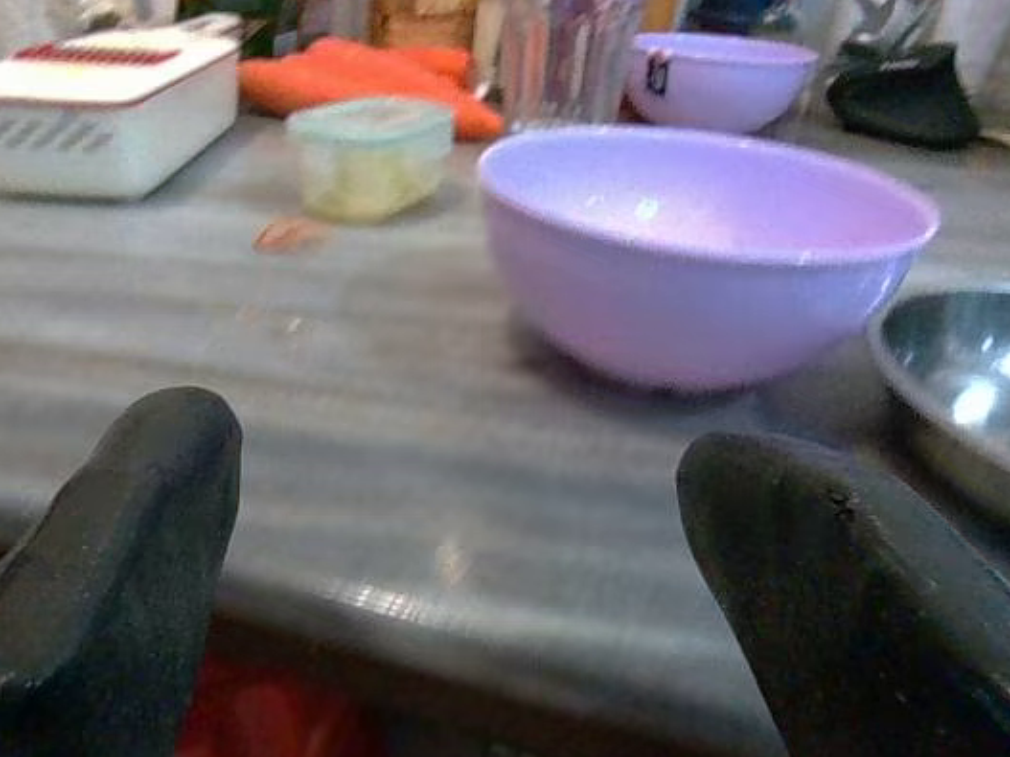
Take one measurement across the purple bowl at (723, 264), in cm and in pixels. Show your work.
Real size ≈ 11.7 cm
Edges: (486, 236), (897, 285)
Apparent size = √((897 - 486)² + (285 - 236)²) = 414 px
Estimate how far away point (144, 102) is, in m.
0.379
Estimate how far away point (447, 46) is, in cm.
67.6
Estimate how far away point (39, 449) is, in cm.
21.7
